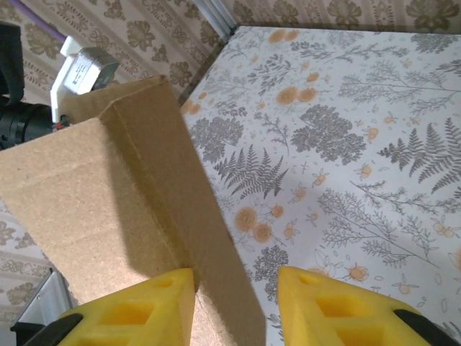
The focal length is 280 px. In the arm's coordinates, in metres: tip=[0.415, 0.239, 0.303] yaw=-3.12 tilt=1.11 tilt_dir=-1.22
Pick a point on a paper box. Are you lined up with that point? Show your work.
Paper box: at (94, 202)
Where the gripper would land if it went straight down: (380, 327)
Error right in the image ≈ -0.035 m
Error up in the image ≈ 0.023 m
Image right, in the arm's axes = (cos(yaw), sin(yaw)) = (cos(-3.12), sin(-3.12)) = (-1.000, -0.022)
Image up, in the arm's axes = (-sin(yaw), cos(yaw)) = (0.022, -1.000)
Move = error right × image right + error up × image up = -0.035 × (-1.000, -0.022) + 0.023 × (0.022, -1.000) = (0.036, -0.022) m
Goal = tip + move = (0.415, 0.239) + (0.036, -0.022) = (0.451, 0.217) m
Length of the move = √(0.036² + (-0.022)²) = 0.042 m
Lined up (within 0.02 m)? 0.042 ≥ 0.02, so no
